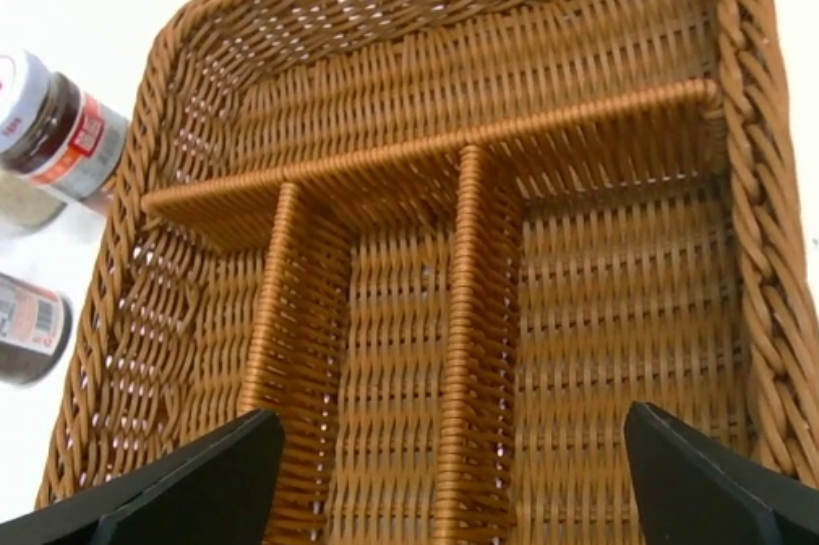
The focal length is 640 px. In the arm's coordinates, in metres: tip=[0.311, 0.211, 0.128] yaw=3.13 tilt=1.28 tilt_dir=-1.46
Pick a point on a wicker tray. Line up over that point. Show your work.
Wicker tray: pixel (425, 161)
Where the gripper would land: (570, 482)
Gap right in the image ≈ -0.034 m
Gap up in the image ≈ 0.118 m
Image right, in the arm's axes = (cos(yaw), sin(yaw)) = (cos(3.13), sin(3.13)) = (-1.000, 0.012)
Image up, in the arm's axes = (-sin(yaw), cos(yaw)) = (-0.012, -1.000)
Move = gap right × image right + gap up × image up = -0.034 × (-1.000, 0.012) + 0.118 × (-0.012, -1.000) = (0.033, -0.118) m
Goal = tip + move = (0.311, 0.211) + (0.033, -0.118) = (0.344, 0.093) m
Distance to move = √(0.033² + (-0.118)²) = 0.123 m
Already lined up (within 0.02 m)? 0.123 ≥ 0.02, so no
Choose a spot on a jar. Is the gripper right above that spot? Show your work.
Jar: pixel (21, 114)
Where the gripper would land: (570, 482)
Gap right in the image ≈ -0.241 m
Gap up in the image ≈ 0.186 m
Image right, in the arm's axes = (cos(yaw), sin(yaw)) = (cos(3.13), sin(3.13)) = (-1.000, 0.012)
Image up, in the arm's axes = (-sin(yaw), cos(yaw)) = (-0.012, -1.000)
Move = gap right × image right + gap up × image up = -0.241 × (-1.000, 0.012) + 0.186 × (-0.012, -1.000) = (0.239, -0.189) m
Goal = tip + move = (0.311, 0.211) + (0.239, -0.189) = (0.550, 0.022) m
Distance to move = √(0.239² + (-0.189)²) = 0.305 m
Lined up (within 0.02 m)? 0.305 ≥ 0.02, so no
